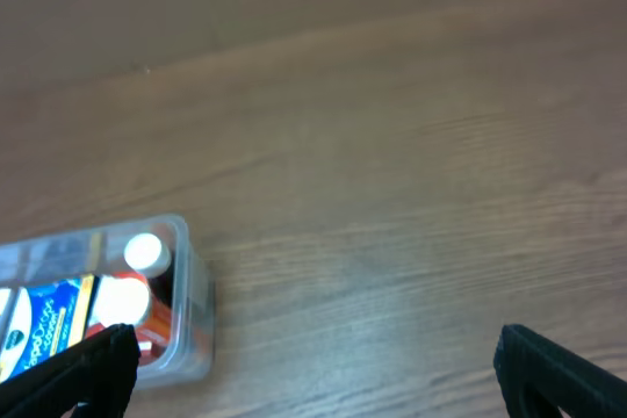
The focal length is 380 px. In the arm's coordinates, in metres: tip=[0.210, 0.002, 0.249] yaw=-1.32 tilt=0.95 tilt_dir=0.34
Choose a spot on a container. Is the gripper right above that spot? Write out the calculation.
Container: at (31, 262)
Going straight down, the gripper lands at: (349, 399)
Error right in the picture ≈ -0.303 m
Error up in the picture ≈ 0.114 m
Picture right, in the arm's axes = (cos(yaw), sin(yaw)) = (cos(-1.32), sin(-1.32)) = (0.248, -0.969)
Picture up, in the arm's axes = (-sin(yaw), cos(yaw)) = (0.969, 0.248)
Move = error right · picture right + error up · picture up = -0.303 · (0.248, -0.969) + 0.114 · (0.969, 0.248) = (0.035, 0.322) m
Target = tip + move = (0.210, 0.002) + (0.035, 0.322) = (0.245, 0.324) m
Length of the move = √(0.035² + 0.322²) = 0.324 m
Lined up (within 0.02 m)? 0.324 ≥ 0.02, so no
